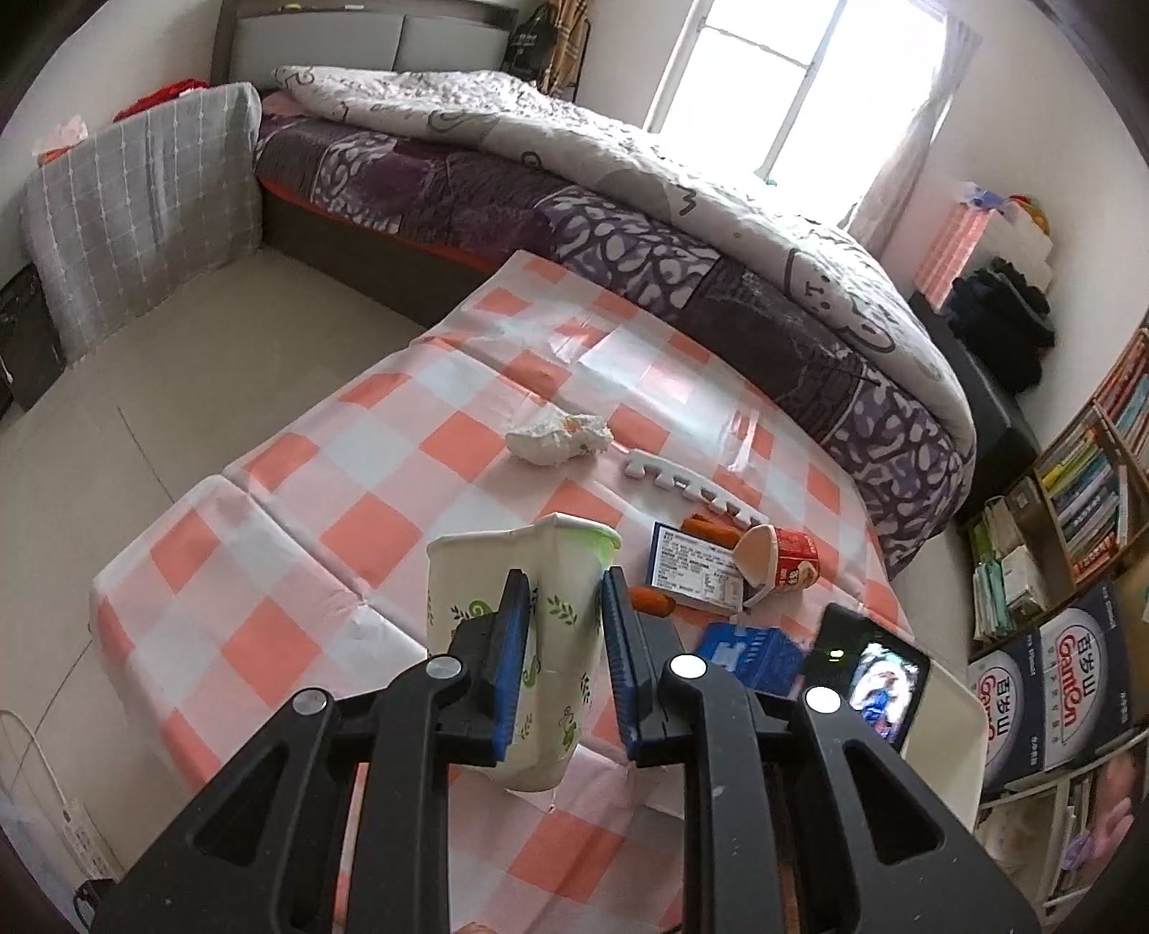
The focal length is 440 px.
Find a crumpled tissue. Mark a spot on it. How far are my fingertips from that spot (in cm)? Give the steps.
Where the fingertips would meet: pixel (565, 592), depth ≈ 13.1 cm
Crumpled tissue: pixel (556, 437), depth ≈ 36.0 cm
Ahead = object depth - fingertip depth = 36.0 - 13.1 = 22.9 cm
Right of the fingertips ≈ -0.7 cm
Down from the fingertips ≈ -6.6 cm
Straight-line distance = sqrt(ahead^2 + right^2 + down^2) = sqrt(22.9^2 + (-0.7)^2 + (-6.6)^2) = 23.8 cm
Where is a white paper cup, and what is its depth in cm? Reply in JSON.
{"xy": [560, 664], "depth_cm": 10.7}
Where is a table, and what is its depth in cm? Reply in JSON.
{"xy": [271, 576], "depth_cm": 25.0}
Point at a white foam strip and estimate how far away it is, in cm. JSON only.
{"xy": [689, 488], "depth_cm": 38.7}
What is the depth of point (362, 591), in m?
0.27
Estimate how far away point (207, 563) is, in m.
0.24
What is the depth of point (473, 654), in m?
0.08
